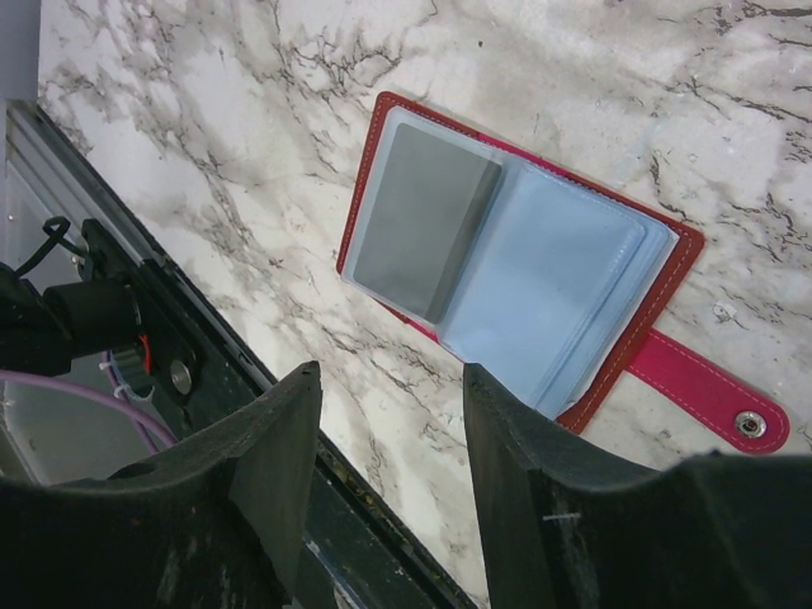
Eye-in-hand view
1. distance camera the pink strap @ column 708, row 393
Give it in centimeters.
approximately 18.6 cm
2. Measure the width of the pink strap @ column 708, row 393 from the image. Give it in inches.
approximately 0.8 in
